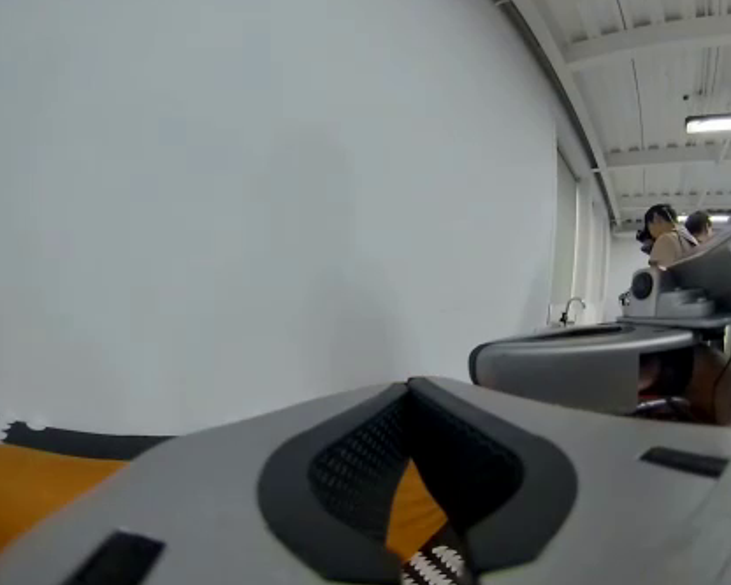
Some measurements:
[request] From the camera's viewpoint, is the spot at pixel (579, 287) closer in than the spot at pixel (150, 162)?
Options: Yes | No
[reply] No
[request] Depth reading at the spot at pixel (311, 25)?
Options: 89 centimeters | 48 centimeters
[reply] 48 centimeters
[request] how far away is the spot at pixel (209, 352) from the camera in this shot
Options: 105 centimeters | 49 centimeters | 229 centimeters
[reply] 49 centimeters
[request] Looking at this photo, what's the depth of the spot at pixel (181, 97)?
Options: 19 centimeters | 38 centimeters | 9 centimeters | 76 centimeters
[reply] 38 centimeters
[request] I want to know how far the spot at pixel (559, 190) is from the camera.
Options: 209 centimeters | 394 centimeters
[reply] 209 centimeters
